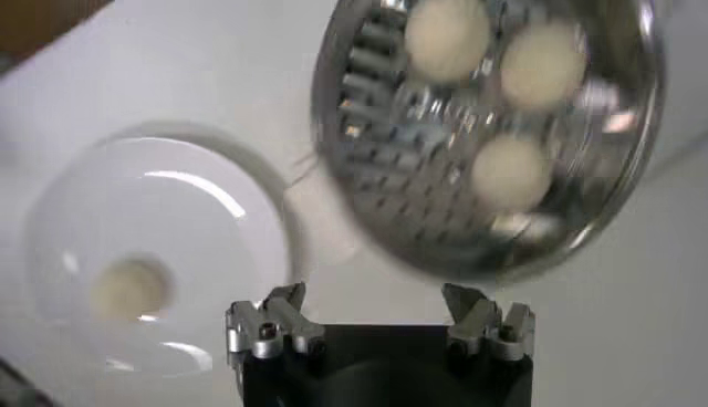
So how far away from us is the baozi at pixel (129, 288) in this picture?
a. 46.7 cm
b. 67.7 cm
a.
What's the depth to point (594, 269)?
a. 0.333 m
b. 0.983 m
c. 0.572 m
c.
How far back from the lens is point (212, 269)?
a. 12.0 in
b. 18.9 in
b.
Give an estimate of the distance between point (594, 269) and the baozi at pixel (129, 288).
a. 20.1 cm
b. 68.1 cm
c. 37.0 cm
b.
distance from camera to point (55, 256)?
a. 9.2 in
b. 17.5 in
b.
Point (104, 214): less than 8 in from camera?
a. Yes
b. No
b.
